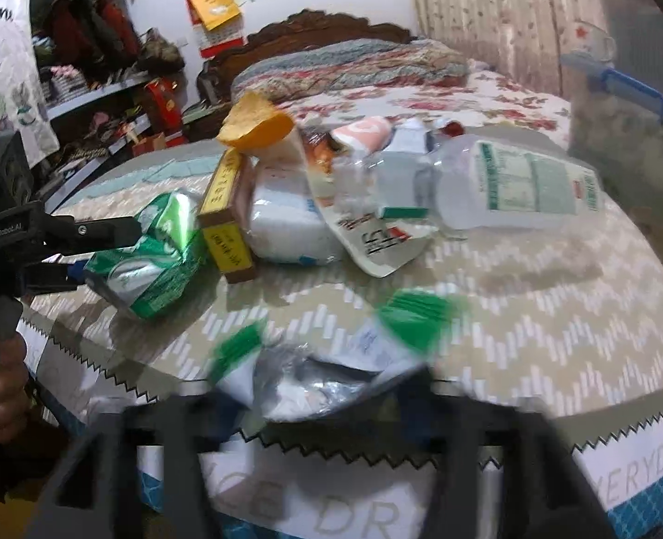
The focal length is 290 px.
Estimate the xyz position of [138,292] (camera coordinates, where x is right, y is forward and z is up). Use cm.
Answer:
(-11.6, 14.3, -1.4)

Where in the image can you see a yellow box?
(226,228)

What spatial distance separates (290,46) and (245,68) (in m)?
0.403

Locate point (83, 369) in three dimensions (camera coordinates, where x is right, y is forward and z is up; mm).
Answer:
(-189, 147, -79)

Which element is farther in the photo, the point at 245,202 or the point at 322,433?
the point at 245,202

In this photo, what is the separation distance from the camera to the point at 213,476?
101 millimetres

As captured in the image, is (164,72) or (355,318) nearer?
(355,318)

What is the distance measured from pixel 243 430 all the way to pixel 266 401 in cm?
4.5

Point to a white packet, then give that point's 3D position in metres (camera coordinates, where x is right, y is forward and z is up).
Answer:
(287,223), at (-0.027, 0.171, 0.028)

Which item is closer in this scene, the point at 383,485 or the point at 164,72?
the point at 383,485

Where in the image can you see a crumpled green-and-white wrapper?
(412, 317)

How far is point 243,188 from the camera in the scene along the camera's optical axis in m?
0.182

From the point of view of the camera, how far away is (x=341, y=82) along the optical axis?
1.252 metres

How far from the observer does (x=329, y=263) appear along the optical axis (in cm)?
19.9

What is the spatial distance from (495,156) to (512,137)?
37.7 centimetres

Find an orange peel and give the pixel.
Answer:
[254, 126]

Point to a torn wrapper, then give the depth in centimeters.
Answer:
(380, 242), 17.6 centimeters

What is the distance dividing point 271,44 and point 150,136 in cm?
119.2

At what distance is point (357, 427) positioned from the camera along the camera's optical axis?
118 mm

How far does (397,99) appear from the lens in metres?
0.984

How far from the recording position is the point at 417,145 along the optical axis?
22.2 centimetres

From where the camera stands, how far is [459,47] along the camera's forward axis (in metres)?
1.368

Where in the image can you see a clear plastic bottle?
[517, 187]
